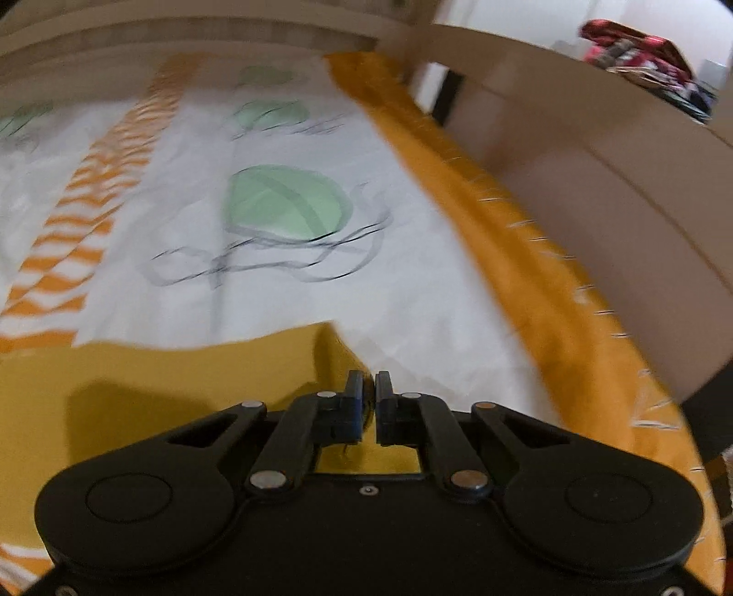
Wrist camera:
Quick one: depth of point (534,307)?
25.9cm
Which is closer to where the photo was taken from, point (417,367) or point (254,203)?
Point (417,367)
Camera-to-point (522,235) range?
32.4cm
